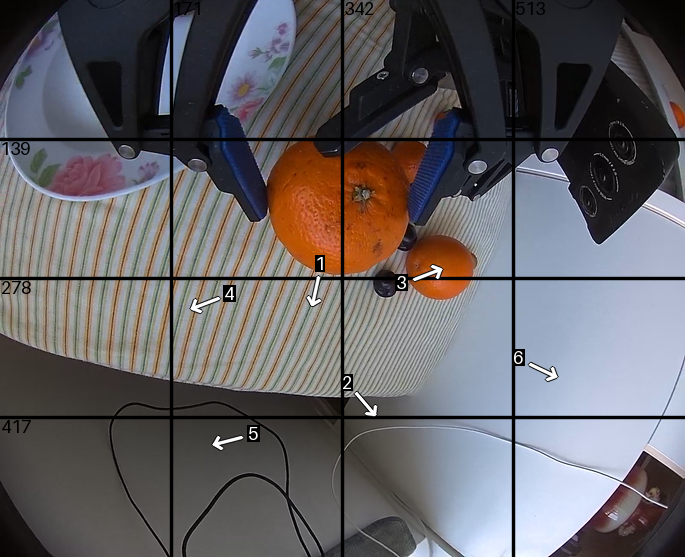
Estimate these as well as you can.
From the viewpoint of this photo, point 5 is 29.7 cm away.
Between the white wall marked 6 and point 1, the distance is 33.6 cm.
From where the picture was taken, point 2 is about 44.8 cm away.
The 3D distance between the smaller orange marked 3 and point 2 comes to 33.9 cm.
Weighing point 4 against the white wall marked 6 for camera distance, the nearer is point 4.
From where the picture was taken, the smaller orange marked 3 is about 22.3 cm away.
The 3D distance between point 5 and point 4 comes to 26.8 cm.
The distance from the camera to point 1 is 20.9 cm.
